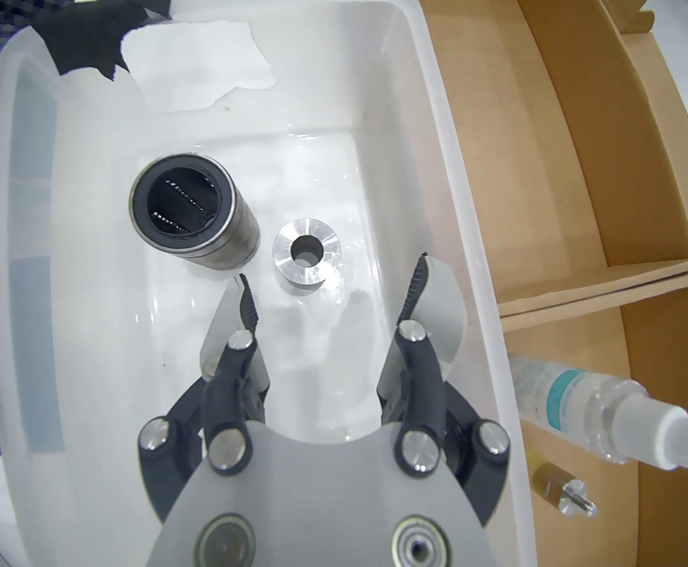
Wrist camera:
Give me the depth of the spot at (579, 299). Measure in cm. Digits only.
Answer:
13.8
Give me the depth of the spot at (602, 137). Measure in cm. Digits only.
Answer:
20.0
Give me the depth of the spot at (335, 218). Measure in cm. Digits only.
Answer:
19.9
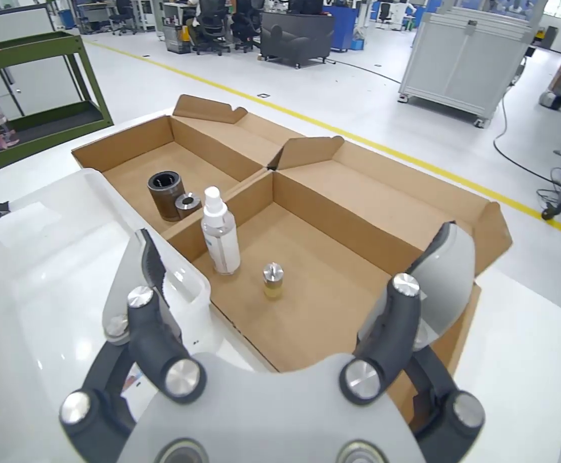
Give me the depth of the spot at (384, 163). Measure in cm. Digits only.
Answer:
50.1
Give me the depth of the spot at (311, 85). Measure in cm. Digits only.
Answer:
272.8
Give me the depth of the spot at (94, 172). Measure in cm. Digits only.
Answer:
34.4
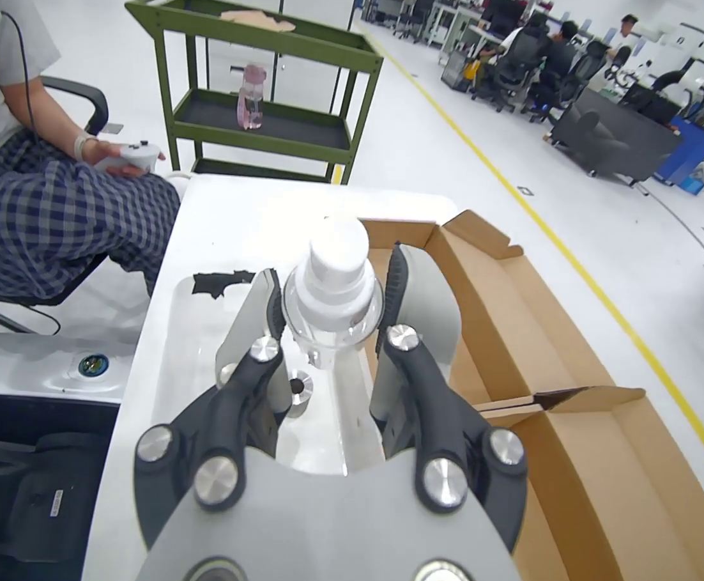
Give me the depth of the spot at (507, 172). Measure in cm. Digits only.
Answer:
243.2
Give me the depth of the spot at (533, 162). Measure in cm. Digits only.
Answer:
275.6
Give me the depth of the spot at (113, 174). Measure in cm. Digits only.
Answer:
49.2
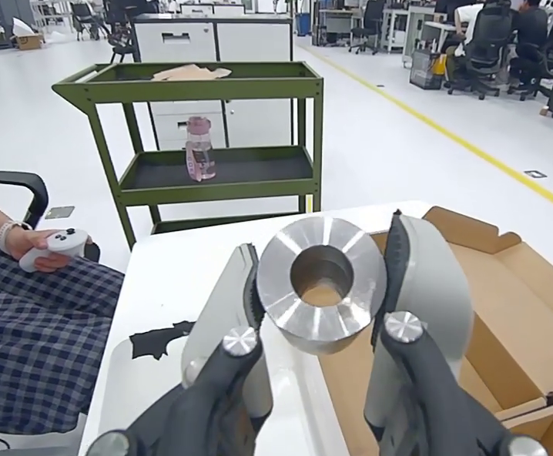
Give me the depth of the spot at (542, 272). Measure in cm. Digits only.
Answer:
54.5
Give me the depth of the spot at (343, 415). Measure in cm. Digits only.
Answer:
38.6
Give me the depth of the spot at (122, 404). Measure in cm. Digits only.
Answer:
37.5
